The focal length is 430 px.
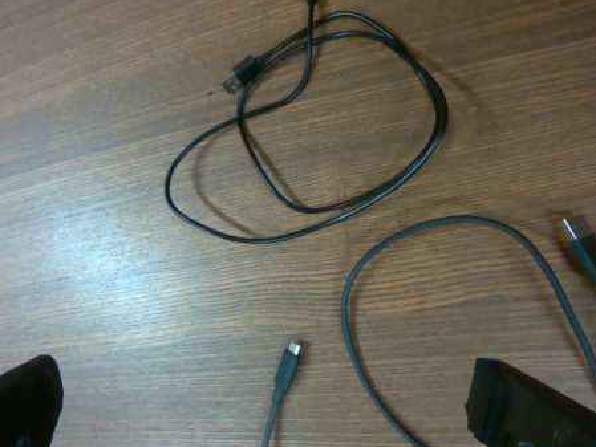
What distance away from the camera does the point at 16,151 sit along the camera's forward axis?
34.5 cm

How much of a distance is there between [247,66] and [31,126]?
0.20m

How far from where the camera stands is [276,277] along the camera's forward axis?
0.28 metres

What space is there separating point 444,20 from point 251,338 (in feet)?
0.78

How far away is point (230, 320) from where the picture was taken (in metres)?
0.29

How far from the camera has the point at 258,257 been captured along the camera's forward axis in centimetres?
28.9

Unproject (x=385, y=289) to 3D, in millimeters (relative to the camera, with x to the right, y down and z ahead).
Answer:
(53, 41, 268)

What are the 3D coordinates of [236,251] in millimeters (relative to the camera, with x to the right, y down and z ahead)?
(-42, 19, 292)

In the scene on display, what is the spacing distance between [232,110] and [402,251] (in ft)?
0.49

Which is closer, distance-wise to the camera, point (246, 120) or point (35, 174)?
point (246, 120)

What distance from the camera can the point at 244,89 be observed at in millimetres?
301

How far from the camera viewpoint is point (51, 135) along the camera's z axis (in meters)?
0.34

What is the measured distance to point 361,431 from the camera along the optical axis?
10.41 inches

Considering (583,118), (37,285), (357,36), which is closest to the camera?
(583,118)

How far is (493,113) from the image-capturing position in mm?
264

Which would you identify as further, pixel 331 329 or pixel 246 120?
pixel 246 120

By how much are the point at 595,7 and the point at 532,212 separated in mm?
124

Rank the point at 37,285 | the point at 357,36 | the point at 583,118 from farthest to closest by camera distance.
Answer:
the point at 37,285
the point at 357,36
the point at 583,118

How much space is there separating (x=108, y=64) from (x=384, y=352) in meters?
0.29

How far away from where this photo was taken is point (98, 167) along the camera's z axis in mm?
324

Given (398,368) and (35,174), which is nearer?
(398,368)

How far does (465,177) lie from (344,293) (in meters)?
0.10

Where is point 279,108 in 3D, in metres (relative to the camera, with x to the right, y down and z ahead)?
(-0.013, -0.079, 0.295)
